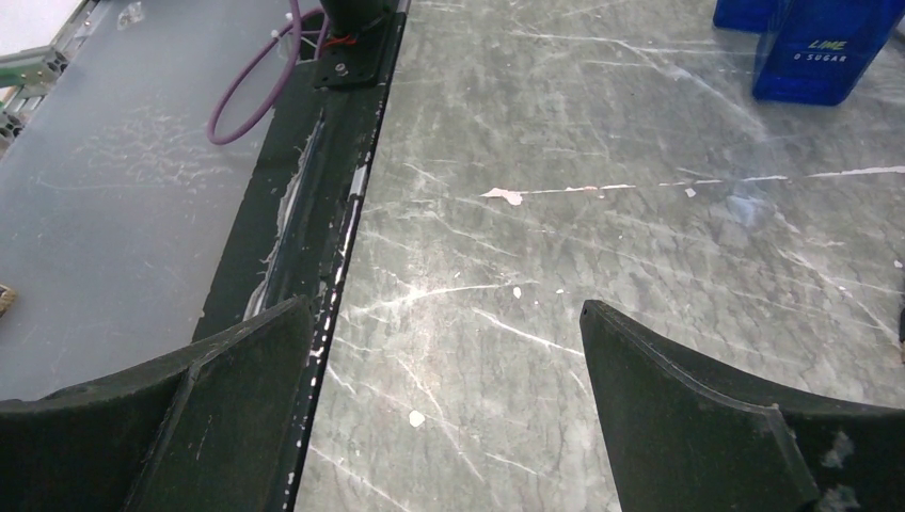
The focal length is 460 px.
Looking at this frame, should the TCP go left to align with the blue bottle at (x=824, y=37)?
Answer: nope
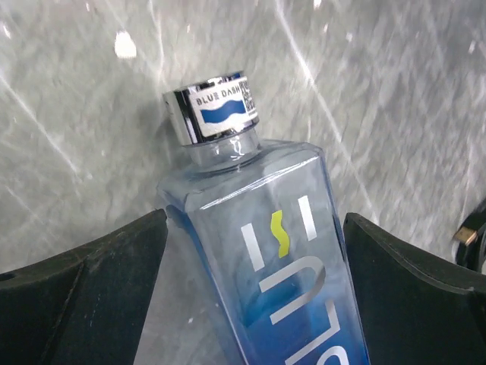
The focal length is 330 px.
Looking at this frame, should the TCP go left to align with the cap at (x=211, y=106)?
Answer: yep
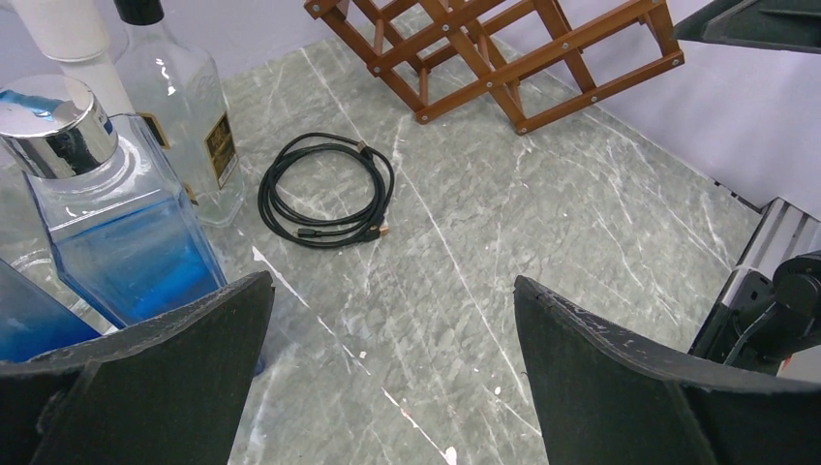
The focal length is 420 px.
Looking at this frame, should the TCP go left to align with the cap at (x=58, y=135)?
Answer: yep
